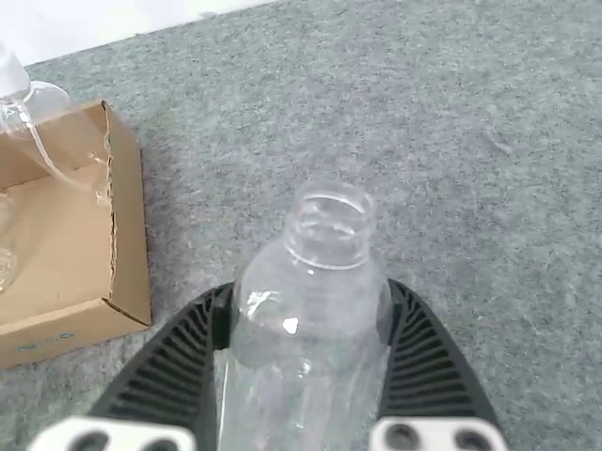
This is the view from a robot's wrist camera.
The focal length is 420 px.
Q: Which sits closer to the camera, the point at (164, 374) or the point at (558, 94), in this frame?
A: the point at (164, 374)
Q: How much greater is the camera distance to the point at (484, 214) than to the point at (23, 80)?
A: 4.0 centimeters
Q: Estimate how far from the lens the point at (467, 128) is.
A: 31.0 centimeters
Q: How far is the point at (435, 133) from me, looking through this camera?
A: 31.2 centimeters
Q: Compute the depth of the point at (129, 284) in camera coordinates.
A: 25.3 centimeters
Q: Tell me the distance between the point at (467, 128) and the point at (558, 94).
A: 7.3 centimeters
